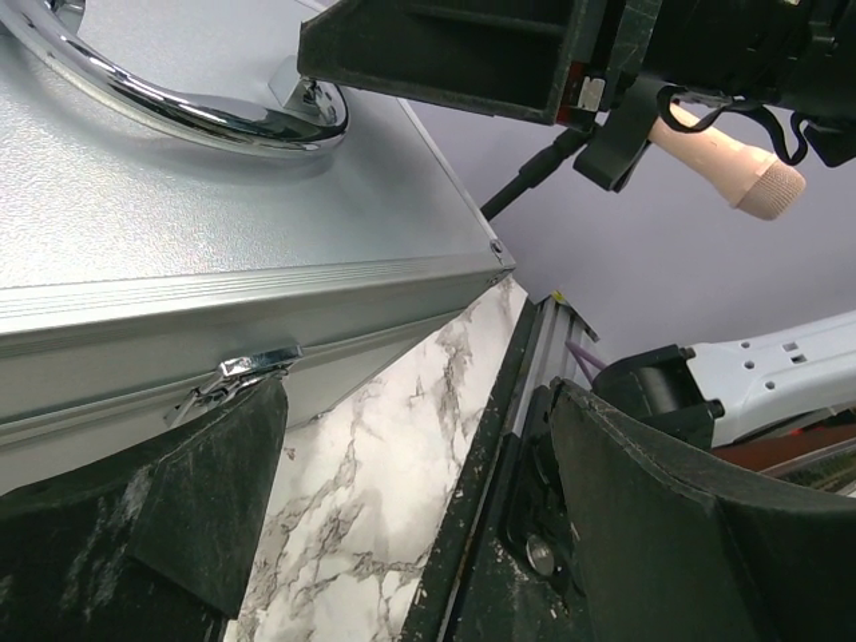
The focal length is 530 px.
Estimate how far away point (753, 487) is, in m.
0.073
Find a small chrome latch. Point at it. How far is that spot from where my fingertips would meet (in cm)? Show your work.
Where the fingertips would meet: pixel (409, 393), depth ≈ 14.9 cm
Small chrome latch: pixel (236, 375), depth ≈ 14.1 cm
Ahead = object depth - fingertip depth = 14.1 - 14.9 = -0.8 cm
Right of the fingertips ≈ -4.6 cm
Down from the fingertips ≈ -0.6 cm
Distance = sqrt(ahead^2 + right^2 + down^2) = sqrt((-0.8)^2 + (-4.6)^2 + (-0.6)^2) = 4.7 cm
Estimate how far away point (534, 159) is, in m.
0.503
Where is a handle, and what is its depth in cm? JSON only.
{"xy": [310, 126], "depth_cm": 15.5}
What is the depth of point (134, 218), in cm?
10.9
